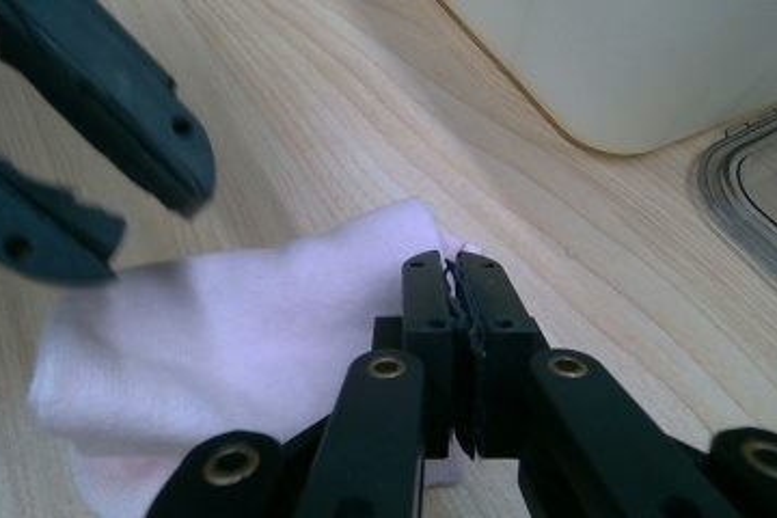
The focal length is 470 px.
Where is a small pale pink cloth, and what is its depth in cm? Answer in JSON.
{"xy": [193, 350], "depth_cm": 9.3}
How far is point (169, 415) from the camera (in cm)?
8.8
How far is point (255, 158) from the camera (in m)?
0.15
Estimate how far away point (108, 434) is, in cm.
8.7
